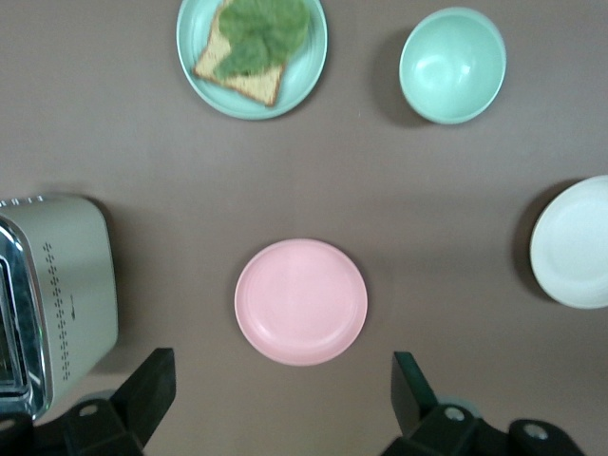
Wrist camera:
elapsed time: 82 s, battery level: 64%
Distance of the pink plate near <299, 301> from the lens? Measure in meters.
0.568 m, roughly.
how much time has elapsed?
82 seconds have elapsed.
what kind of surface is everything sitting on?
a plain grey-brown tabletop
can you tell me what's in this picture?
a top-down view of a greyish surface with a toaster, a pink plate, a white dish, a mint green bowl and a mint plate holding bread topped with something leafy green, with two black gripper fingers at the bottom edge.
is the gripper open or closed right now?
it's open
